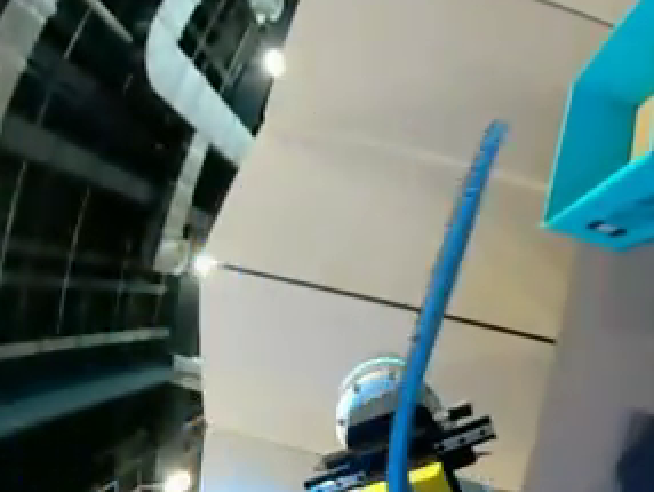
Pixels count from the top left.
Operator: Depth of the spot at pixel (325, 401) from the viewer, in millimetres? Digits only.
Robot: 1885
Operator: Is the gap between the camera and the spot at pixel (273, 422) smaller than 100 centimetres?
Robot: no
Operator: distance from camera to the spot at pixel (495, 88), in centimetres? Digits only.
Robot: 184.9
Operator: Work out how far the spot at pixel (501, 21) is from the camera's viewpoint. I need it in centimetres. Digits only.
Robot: 180.3
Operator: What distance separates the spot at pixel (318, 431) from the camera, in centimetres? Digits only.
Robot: 193.9
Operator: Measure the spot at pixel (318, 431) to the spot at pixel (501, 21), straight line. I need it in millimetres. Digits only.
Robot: 1889
